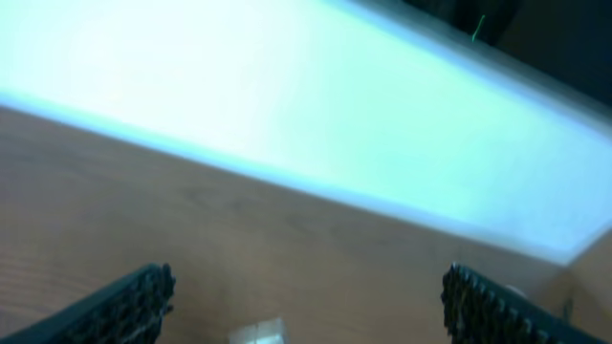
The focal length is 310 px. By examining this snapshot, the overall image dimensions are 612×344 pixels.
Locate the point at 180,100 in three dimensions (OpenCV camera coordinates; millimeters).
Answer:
(-196, -110, 473)

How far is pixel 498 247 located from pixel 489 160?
267 mm

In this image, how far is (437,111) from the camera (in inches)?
20.40

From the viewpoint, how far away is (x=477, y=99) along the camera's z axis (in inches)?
20.13

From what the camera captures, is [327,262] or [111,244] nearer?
[111,244]

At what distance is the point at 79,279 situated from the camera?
33.6cm

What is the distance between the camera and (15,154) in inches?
16.02

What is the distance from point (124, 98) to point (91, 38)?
0.289 feet

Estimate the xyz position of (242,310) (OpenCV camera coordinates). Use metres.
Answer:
(-0.083, 0.173, 0.388)

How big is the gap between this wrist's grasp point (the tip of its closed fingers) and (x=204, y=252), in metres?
0.36

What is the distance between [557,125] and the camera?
1.831 feet

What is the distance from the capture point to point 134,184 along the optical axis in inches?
17.53

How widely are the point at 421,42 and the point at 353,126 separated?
0.529 feet

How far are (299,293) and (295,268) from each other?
38mm

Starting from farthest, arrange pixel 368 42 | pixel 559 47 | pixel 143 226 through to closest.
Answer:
pixel 559 47 > pixel 368 42 > pixel 143 226

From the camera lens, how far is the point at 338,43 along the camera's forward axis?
0.43 metres

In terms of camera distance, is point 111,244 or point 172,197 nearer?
point 111,244

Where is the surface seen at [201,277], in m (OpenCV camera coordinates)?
(-0.137, 0.134, 0.395)

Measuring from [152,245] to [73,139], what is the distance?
8.52 inches

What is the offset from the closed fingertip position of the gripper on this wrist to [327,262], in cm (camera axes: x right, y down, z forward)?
(3.1, 11.0, 40.0)

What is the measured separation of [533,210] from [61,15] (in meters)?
0.93

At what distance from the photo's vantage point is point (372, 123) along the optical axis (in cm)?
52.5

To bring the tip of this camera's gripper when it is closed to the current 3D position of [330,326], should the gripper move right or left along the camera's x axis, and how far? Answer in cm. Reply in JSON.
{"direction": "right", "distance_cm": 3.1}

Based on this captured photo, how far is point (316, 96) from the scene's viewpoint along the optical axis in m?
0.48

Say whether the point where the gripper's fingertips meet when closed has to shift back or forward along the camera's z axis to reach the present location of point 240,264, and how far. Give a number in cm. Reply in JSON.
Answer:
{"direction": "forward", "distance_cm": 33.7}

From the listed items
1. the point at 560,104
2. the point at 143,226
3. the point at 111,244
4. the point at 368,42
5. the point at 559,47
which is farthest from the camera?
the point at 559,47

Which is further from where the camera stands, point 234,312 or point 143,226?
point 143,226
